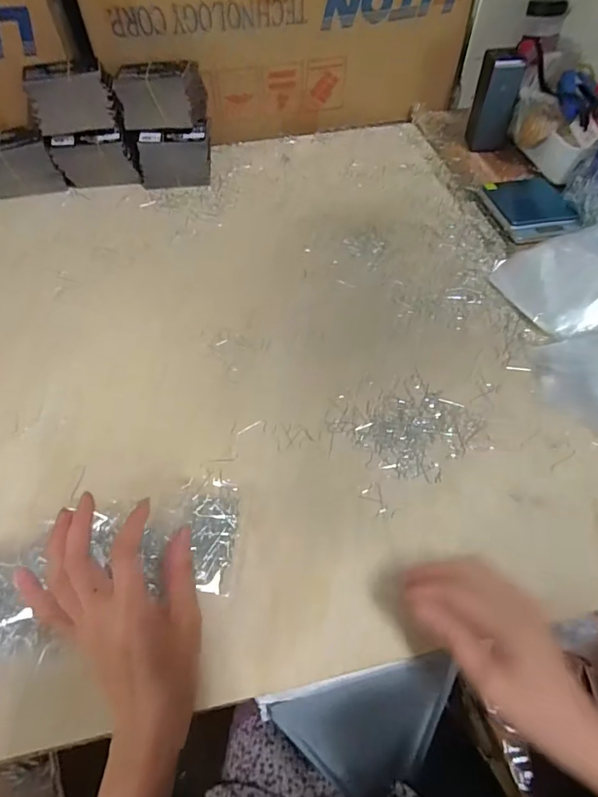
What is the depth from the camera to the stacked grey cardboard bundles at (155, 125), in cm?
67.0
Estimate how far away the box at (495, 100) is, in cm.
70.9
